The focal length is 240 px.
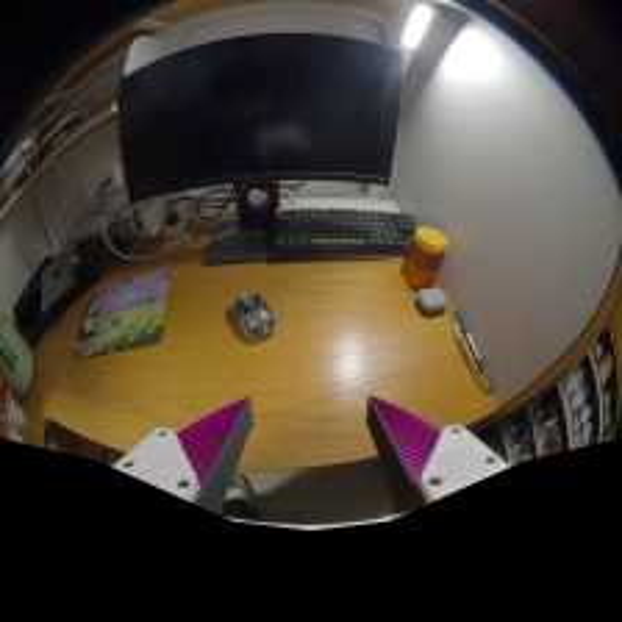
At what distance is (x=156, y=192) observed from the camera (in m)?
0.375

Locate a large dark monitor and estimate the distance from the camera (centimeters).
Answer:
[259, 112], 31.1 centimeters

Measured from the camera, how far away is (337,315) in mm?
443

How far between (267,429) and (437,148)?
650mm

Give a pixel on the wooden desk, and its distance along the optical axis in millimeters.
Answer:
(306,356), 383 millimeters

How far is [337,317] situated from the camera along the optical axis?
438mm

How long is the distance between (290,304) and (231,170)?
0.282m

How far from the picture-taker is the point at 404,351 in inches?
15.67

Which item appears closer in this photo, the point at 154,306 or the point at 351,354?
the point at 351,354

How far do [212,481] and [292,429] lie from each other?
0.251 meters

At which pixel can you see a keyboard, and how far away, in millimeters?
[340,234], 524 millimeters

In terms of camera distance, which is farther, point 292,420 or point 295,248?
point 295,248

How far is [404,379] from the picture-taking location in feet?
1.191

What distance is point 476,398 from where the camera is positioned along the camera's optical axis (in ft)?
1.105

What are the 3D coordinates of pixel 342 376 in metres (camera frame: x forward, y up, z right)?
(0.364, -0.102, 0.049)

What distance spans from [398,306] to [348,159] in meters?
0.308

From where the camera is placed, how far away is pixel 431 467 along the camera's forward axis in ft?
0.232

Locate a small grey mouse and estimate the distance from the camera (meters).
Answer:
(254, 320), 0.390 meters

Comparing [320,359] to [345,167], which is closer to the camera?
[320,359]

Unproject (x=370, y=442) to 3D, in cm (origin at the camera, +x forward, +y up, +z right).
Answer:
(29.5, -18.5, 8.3)

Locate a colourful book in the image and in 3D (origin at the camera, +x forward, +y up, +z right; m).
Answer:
[123, 315], at (0.400, -0.011, -0.399)

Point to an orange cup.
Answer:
(426,259)

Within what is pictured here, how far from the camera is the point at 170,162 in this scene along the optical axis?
1.116 ft
